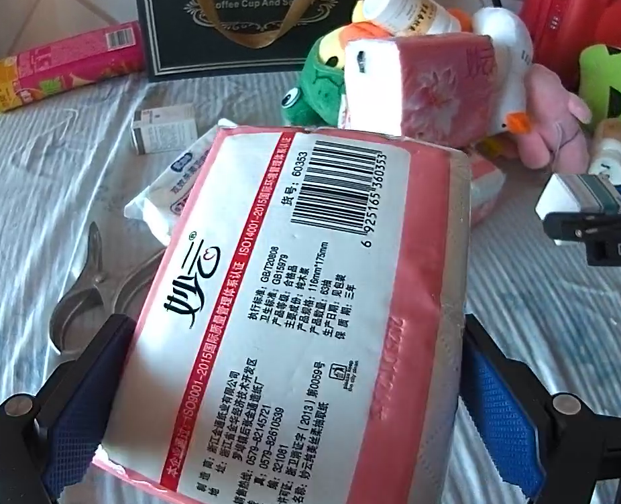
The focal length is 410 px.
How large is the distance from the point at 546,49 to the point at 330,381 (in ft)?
1.971

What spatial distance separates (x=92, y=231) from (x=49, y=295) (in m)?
0.059

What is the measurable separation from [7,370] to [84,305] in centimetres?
7.7

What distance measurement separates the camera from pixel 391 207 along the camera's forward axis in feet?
0.357

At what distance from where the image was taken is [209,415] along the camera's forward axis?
8.7 cm

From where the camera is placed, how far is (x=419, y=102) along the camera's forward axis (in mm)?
234

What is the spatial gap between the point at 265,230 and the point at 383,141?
4.5cm

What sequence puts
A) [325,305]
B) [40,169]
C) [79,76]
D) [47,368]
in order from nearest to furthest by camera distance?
[325,305], [47,368], [40,169], [79,76]

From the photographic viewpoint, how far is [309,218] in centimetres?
10.8

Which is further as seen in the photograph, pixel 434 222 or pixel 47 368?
pixel 47 368

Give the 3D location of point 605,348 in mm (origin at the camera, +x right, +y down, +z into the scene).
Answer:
(224, 81, 252)

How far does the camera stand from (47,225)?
0.961ft

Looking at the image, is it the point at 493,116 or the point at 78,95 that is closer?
the point at 493,116

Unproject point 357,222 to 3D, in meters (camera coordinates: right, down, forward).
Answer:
(0.012, -0.008, 0.107)

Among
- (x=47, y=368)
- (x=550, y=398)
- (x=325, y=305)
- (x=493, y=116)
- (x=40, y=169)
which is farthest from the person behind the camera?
(x=40, y=169)

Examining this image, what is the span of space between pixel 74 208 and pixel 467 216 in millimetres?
311

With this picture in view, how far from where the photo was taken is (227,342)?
9.5 centimetres

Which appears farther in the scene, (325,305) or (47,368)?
(47,368)

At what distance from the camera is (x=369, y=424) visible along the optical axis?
0.086m

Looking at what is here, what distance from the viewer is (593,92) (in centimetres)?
40.5

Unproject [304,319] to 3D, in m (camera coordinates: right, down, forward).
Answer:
(-0.001, 0.016, 0.096)

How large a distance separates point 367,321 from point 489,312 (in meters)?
0.211

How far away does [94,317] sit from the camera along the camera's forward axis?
232 mm
